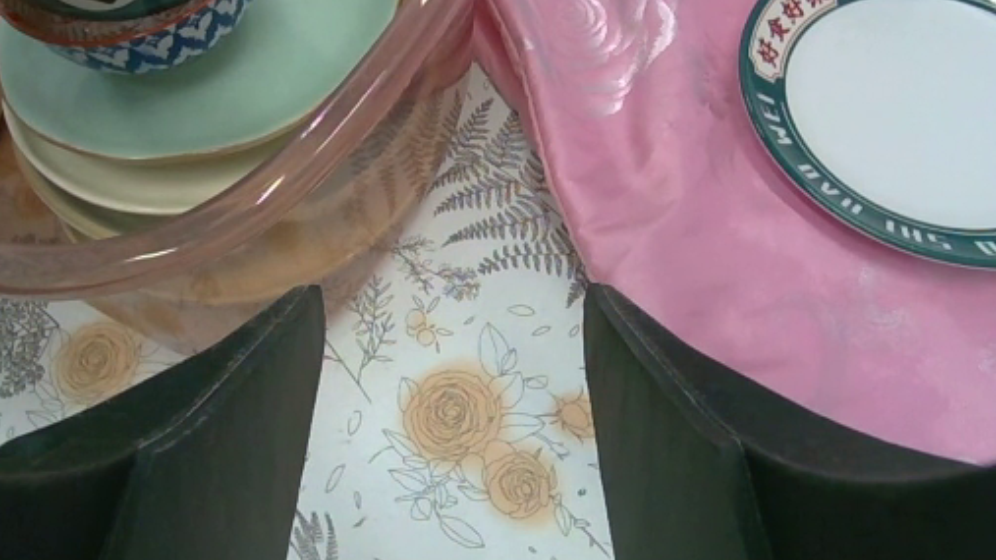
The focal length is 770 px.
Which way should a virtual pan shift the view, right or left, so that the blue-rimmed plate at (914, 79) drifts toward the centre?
right
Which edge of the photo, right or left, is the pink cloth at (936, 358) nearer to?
right
